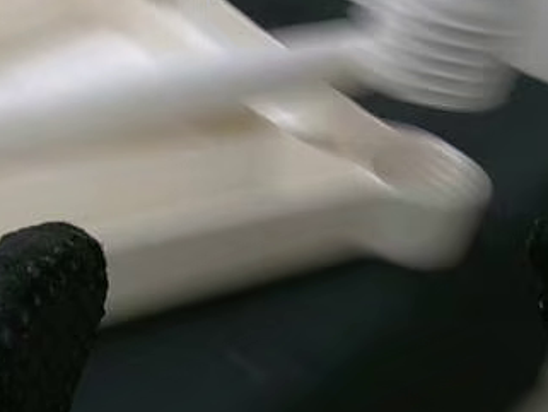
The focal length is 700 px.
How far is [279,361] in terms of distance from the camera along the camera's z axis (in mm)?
207

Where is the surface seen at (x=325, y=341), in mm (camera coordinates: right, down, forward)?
(16, 42, 218)

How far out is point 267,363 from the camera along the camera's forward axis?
0.206 m

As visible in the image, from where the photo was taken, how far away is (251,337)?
21.2 centimetres

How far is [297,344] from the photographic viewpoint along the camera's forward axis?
21.4cm

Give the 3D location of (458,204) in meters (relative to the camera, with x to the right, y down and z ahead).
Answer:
(0.063, -0.001, 0.238)

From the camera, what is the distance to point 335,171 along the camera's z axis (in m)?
0.243

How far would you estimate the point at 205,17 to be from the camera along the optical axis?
0.384 meters

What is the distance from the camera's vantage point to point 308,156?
24.9cm

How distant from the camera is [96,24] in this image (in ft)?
1.294

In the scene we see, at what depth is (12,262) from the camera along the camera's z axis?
3.06 inches
